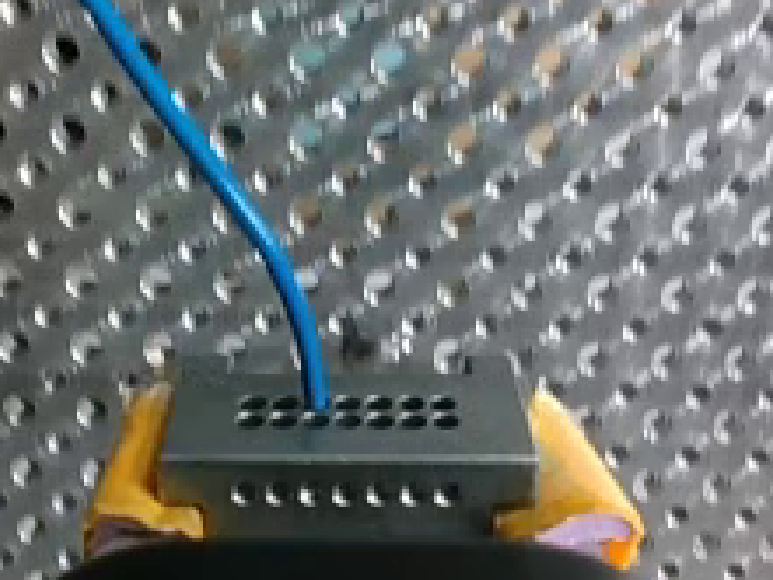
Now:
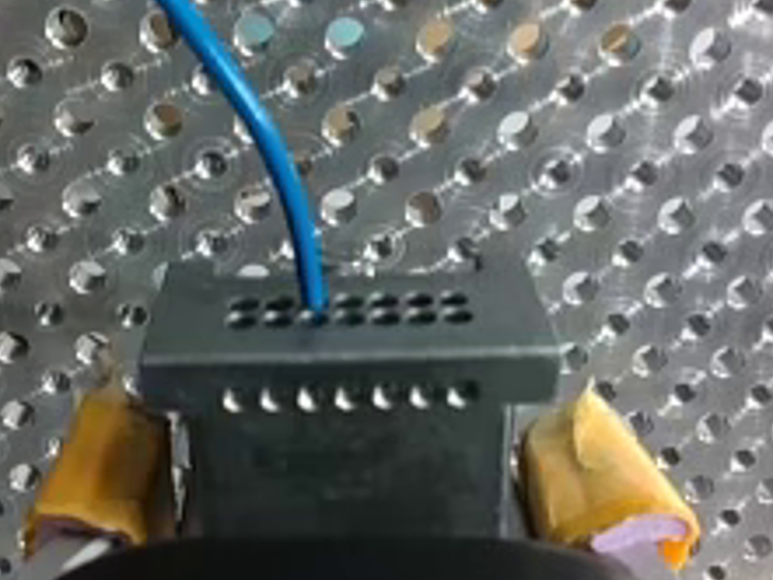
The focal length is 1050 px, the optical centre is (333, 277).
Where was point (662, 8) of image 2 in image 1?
[659, 118]
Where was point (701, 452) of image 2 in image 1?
[707, 511]
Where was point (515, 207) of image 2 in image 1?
[534, 288]
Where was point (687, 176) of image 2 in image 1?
[685, 261]
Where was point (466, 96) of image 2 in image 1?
[490, 192]
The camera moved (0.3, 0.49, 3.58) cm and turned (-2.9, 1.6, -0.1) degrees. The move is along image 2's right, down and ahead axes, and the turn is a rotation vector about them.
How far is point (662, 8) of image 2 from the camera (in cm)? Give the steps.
Match in image 1: (659, 118)
Lens distortion: small
Corrected for the turn = (659, 118) rotated by (2.9, -1.6, 0.1) degrees = (630, 65)
Disparity in y = 65 − 8 = 57 px
Pixels from centre = 65 − 277 = -212 px
Depth = (focal length × move down − pixels from centre × move ahead) ÷ disparity = (1050 × 0.49 − (-212) × 3.58) ÷ 57 = (514.5 − (-758.96)) ÷ 57 = 1273.46 ÷ 57 = 22.3 cm
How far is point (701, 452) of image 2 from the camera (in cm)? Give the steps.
Match in image 1: (707, 511)
Lens distortion: small
Corrected for the turn = (707, 511) rotated by (2.9, -1.6, 0.1) degrees = (670, 454)
Disparity in x = 670 − 701 = -31 px
Pixels from centre = 670 − 333 = 337 px
Depth = (focal length × move right − pixels from centre × move ahead) ÷ disparity = (1050 × 0.3 − 337 × 3.58) ÷ (-31) = (315 − 1206.46) ÷ (-31) = -891.46 ÷ (-31) = 28.8 cm
